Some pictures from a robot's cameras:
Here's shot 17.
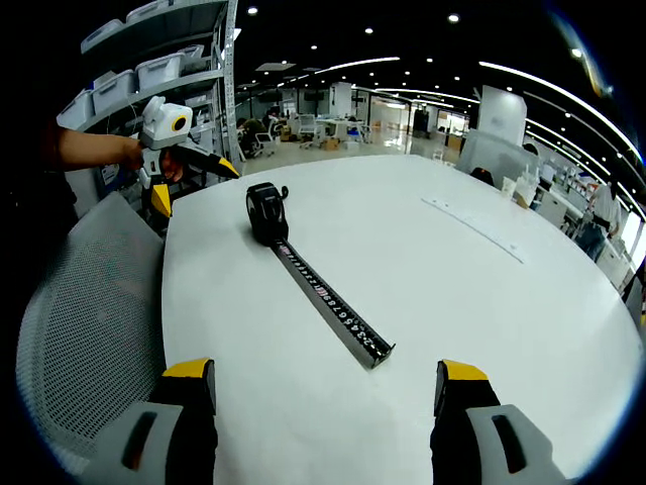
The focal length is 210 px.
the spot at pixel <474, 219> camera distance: 42.2 cm.
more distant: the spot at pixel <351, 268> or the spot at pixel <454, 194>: The spot at pixel <454, 194>.
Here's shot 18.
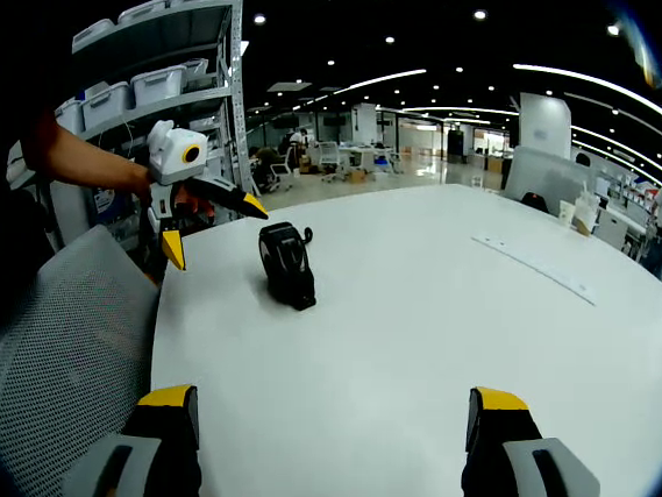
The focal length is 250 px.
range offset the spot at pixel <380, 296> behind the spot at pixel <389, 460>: 17.5 cm.
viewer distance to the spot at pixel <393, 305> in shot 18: 27.4 cm.
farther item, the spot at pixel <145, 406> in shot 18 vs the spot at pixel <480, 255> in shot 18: The spot at pixel <480, 255> in shot 18.
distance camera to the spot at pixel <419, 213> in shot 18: 58.3 cm.
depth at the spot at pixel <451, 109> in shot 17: 385.0 cm.
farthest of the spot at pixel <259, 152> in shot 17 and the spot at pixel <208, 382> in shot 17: The spot at pixel <259, 152> in shot 17.
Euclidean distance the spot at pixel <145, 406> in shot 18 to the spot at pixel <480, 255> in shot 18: 47.0 cm.
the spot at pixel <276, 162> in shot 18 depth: 363.5 cm.
